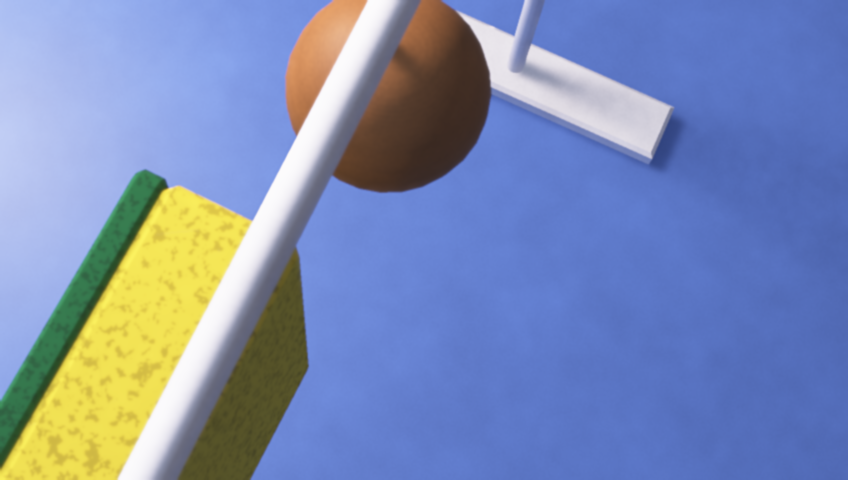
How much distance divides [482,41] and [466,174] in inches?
2.64

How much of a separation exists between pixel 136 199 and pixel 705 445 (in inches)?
17.60

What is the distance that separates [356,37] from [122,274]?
0.060 meters

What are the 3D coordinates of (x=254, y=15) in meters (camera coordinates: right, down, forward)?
(-0.085, -0.113, 0.694)

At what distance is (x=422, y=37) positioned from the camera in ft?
0.882

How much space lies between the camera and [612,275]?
66.7 cm

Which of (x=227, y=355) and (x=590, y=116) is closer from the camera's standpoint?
(x=227, y=355)

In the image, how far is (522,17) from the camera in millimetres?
626

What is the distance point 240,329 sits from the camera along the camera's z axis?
231mm

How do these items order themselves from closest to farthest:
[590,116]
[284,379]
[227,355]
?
[227,355]
[284,379]
[590,116]

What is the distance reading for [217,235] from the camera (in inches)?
9.88

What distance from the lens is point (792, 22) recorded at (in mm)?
711

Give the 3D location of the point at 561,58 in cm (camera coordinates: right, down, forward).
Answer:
(6.8, -9.0, 68.5)

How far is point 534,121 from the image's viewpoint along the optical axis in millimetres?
687

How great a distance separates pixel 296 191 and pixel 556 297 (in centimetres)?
43.5

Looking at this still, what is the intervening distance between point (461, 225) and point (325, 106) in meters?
0.429

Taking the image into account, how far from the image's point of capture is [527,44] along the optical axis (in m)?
0.649

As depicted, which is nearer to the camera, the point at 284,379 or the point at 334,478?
the point at 284,379

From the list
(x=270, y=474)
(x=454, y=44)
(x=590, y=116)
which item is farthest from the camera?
(x=590, y=116)

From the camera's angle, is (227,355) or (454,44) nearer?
(227,355)

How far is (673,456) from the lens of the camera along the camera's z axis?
644mm

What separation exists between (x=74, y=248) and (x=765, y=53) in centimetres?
35.8

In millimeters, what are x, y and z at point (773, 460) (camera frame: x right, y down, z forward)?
(163, 103, 646)
